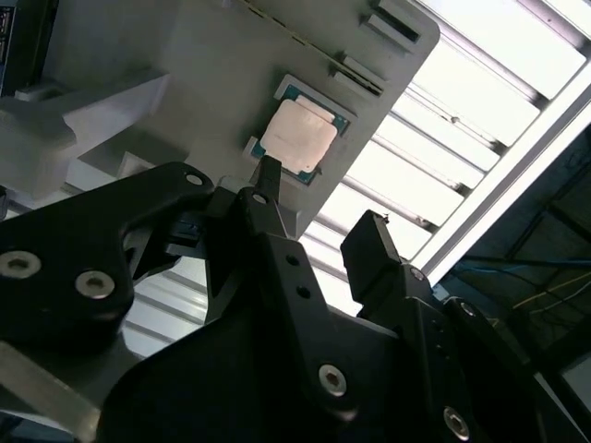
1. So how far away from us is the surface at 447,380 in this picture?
7.5 cm
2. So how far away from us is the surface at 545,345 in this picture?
150.2 cm
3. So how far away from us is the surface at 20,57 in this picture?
23.2 cm
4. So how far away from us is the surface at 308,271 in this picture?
8.7 cm
